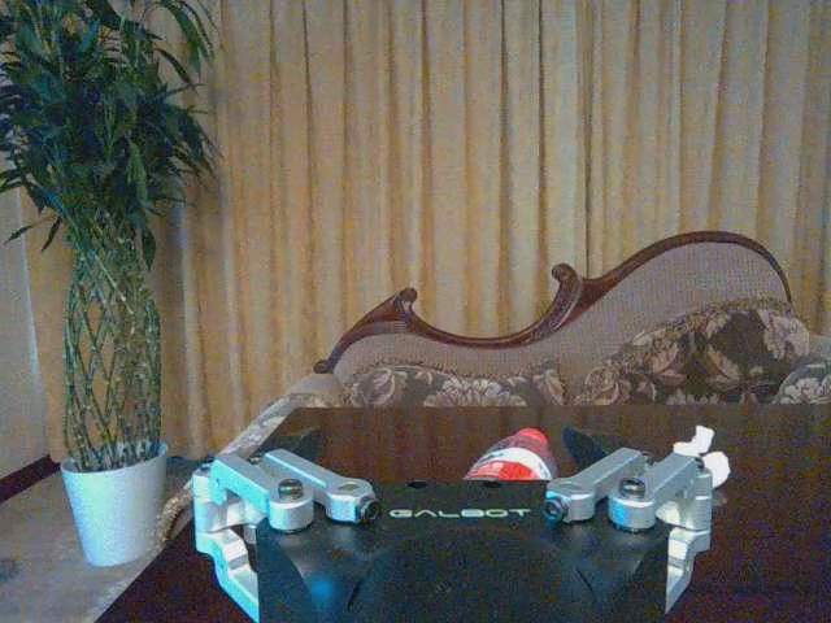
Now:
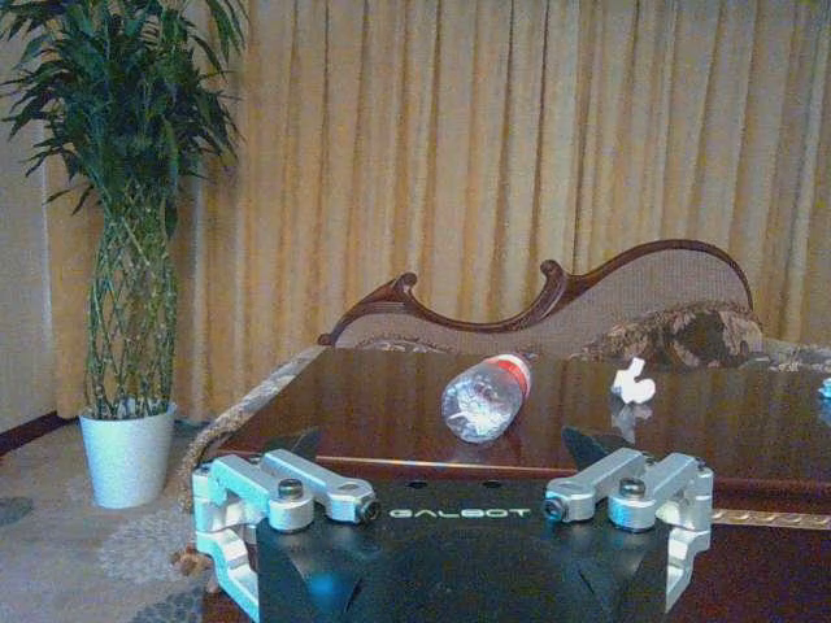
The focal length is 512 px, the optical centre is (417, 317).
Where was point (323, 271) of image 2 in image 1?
[319, 291]
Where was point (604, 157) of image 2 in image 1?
[612, 148]
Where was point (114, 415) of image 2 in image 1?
[99, 465]
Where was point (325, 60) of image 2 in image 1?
[306, 66]
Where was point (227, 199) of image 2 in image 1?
[214, 220]
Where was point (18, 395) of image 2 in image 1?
[6, 443]
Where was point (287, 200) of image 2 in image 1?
[276, 217]
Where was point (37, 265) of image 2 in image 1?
[18, 304]
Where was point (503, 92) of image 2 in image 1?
[498, 86]
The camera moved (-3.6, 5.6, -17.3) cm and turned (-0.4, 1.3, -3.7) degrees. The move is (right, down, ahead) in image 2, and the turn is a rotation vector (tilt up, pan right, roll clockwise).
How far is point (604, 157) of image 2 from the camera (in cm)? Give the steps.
Match in image 1: (612, 148)
Lens distortion: small
Corrected for the turn = (612, 148) rotated by (0.4, -1.3, 3.7) degrees = (610, 158)
Disparity in x = 610 - 604 = 6 px, too small to triangulate
Estimated depth ≈ 247.6 cm
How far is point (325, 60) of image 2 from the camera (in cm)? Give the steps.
Match in image 1: (306, 66)
Lens distortion: small
Corrected for the turn = (306, 66) rotated by (0.4, -1.3, 3.7) degrees = (310, 53)
Disparity in x = 310 - 325 = -15 px
Pixels from centre = 310 - 417 = -107 px
Depth = (focal length * move right - pixels from centre * move ahead) / disparity = (512 * (-3.6) - (-107) * (-17.3)) / (-15) = (-1843.2 - 1851.1) / (-15) = -3694.3 / (-15) = 246.3 cm
